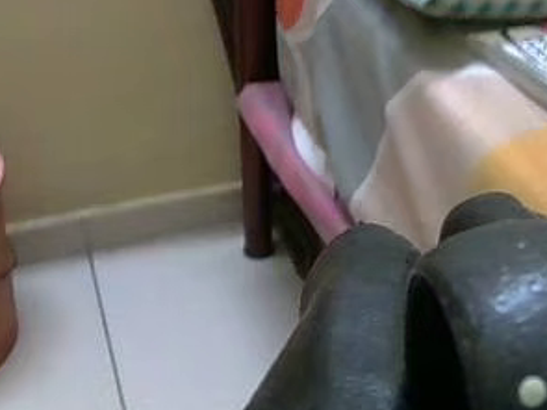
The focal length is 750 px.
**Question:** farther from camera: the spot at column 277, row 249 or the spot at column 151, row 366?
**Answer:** the spot at column 277, row 249

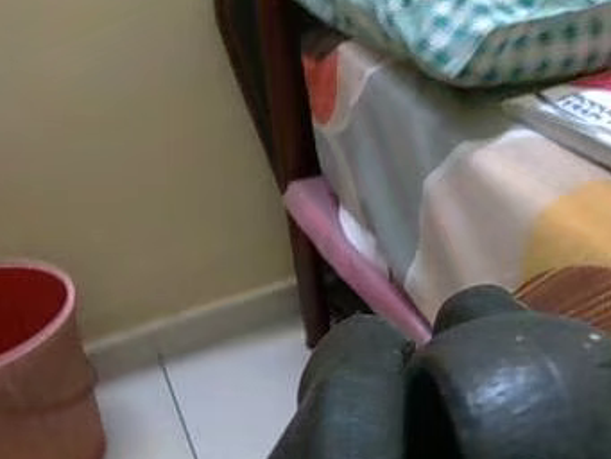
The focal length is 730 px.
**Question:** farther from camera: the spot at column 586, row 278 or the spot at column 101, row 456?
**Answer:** the spot at column 101, row 456

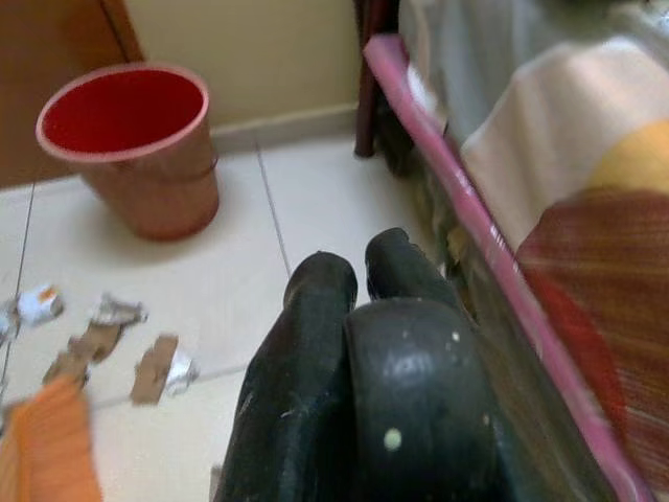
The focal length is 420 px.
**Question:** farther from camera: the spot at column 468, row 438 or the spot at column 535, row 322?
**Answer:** the spot at column 535, row 322

